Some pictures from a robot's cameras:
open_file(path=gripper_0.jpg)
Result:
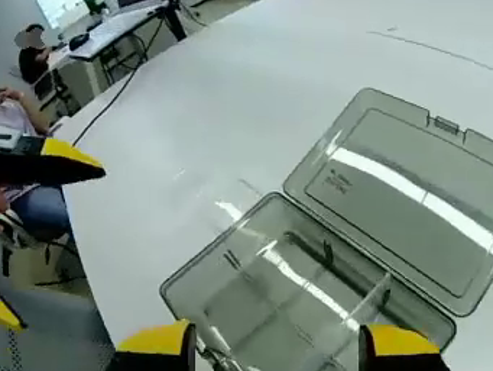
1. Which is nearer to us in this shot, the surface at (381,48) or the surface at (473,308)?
the surface at (473,308)
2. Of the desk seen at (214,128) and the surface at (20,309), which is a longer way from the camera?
the desk seen at (214,128)
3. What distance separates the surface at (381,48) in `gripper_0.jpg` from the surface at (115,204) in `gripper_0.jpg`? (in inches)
approximately 18.2 inches
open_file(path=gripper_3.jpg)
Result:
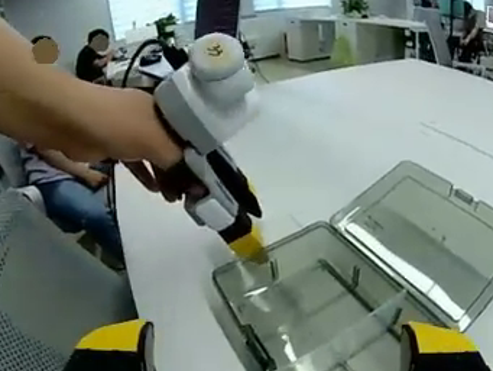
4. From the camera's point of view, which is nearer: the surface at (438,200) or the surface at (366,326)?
the surface at (366,326)
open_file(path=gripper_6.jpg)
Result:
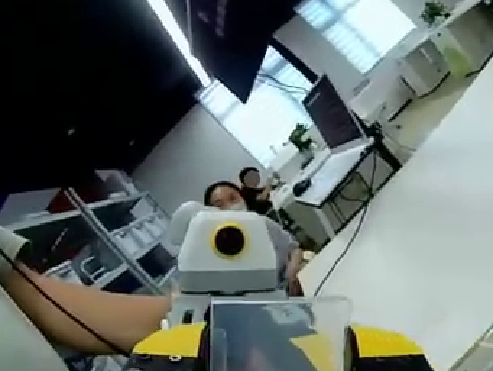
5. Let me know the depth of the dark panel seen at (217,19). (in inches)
approximately 33.1 inches
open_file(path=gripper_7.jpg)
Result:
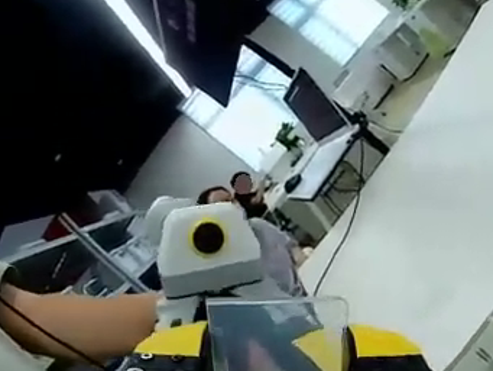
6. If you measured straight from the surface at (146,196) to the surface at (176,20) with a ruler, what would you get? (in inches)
approximately 157.0 inches
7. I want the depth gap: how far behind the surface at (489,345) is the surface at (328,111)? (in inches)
approximately 28.9 inches
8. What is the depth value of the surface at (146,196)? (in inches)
approximately 178.9 inches
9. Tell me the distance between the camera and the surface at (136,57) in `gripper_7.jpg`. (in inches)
approximately 120.1 inches
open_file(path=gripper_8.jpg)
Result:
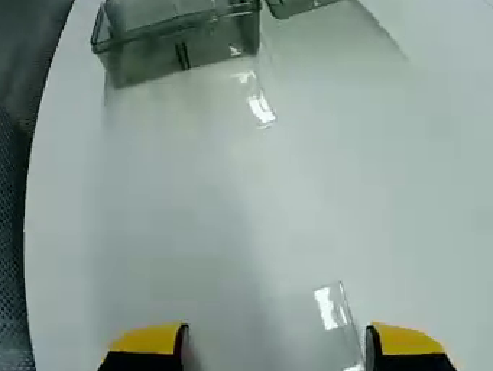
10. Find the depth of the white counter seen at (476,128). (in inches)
approximately 6.9 inches
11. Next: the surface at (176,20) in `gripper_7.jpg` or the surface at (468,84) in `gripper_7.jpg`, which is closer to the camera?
the surface at (468,84) in `gripper_7.jpg`
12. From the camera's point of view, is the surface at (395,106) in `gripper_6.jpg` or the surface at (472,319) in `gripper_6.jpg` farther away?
the surface at (395,106) in `gripper_6.jpg`
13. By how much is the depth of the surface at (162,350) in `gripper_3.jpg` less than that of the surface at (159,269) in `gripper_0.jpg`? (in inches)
1.6 inches
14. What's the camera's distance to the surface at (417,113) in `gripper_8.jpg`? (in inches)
approximately 7.2 inches
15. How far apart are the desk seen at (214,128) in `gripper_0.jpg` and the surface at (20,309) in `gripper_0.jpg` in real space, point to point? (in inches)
approximately 12.5 inches
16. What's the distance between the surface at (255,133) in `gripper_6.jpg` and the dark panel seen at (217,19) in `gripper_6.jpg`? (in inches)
approximately 137.2 inches
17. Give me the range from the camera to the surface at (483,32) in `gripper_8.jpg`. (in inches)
approximately 9.1 inches
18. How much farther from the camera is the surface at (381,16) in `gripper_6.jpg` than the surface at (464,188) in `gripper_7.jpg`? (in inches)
139.9 inches
